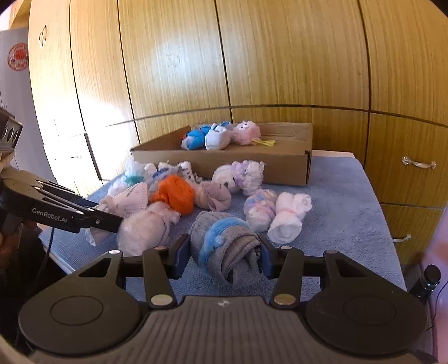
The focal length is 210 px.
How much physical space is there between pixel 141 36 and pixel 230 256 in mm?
624

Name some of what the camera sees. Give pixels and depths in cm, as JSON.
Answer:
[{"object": "table", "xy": [350, 202], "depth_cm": 22.3}, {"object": "grey-blue roll", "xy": [227, 246], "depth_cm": 10.8}]

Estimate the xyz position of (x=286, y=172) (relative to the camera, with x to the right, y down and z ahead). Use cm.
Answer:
(8.7, -2.1, 26.4)

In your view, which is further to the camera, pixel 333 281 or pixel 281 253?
pixel 281 253

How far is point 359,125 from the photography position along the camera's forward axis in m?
0.358

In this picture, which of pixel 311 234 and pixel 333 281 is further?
pixel 311 234

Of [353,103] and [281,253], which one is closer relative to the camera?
[281,253]

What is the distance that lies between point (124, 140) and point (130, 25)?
0.403 metres

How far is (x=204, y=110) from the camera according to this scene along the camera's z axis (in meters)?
0.494

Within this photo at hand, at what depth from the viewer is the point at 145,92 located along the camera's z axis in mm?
530

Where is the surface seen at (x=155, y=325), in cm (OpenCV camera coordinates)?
(-1.7, 3.6, 4.3)

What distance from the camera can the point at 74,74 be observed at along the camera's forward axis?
1.940 ft

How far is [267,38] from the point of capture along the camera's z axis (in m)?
0.342

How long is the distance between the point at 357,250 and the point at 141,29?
690 millimetres

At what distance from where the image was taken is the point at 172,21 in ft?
1.278

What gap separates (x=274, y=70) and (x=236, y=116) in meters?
0.143

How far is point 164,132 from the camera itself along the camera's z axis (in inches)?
22.58

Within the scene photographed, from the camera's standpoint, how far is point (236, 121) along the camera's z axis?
0.477m
